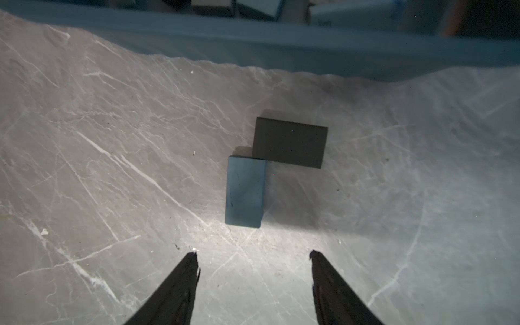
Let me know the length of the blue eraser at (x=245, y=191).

Probably 4.4 centimetres.

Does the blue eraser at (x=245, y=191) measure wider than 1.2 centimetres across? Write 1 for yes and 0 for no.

1

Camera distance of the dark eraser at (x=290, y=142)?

Around 11.4 centimetres.

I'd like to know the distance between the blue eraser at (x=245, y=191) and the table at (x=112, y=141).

approx 10.9 centimetres

